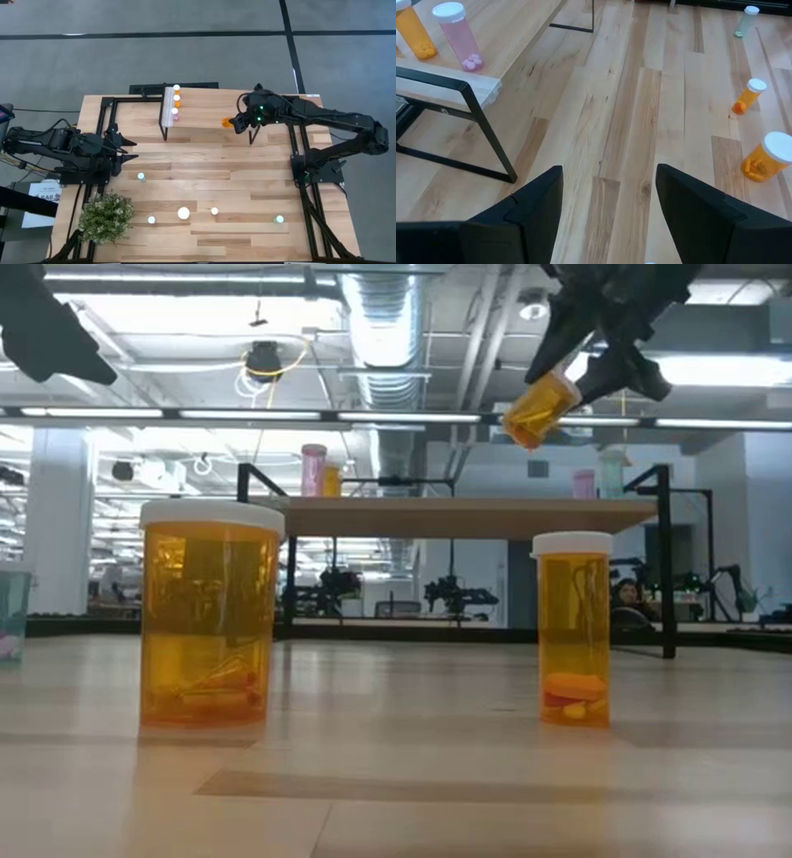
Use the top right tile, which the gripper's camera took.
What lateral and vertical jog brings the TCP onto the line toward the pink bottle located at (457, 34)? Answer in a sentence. The gripper is lined up with the pink bottle located at (457, 34) once it moves 13.3 cm to the left and 6.8 cm up.
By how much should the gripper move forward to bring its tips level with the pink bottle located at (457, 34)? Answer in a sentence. For the fingertips to be even with the pink bottle located at (457, 34), the arm must advance 14.4 cm.
